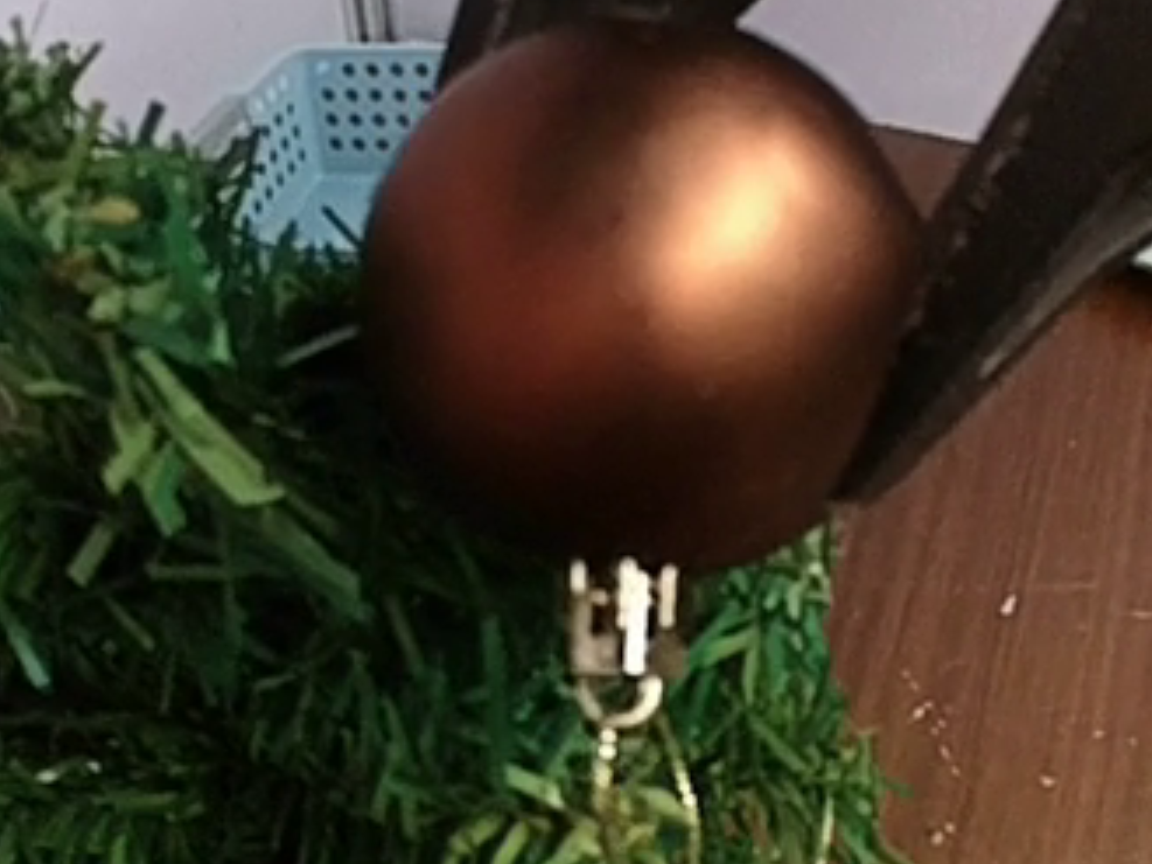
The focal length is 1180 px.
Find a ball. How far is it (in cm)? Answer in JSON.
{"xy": [642, 274], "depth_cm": 8.0}
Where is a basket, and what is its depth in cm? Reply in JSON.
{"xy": [330, 117], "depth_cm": 65.4}
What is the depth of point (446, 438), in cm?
8.7
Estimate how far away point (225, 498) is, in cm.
8.8
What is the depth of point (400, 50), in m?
0.622
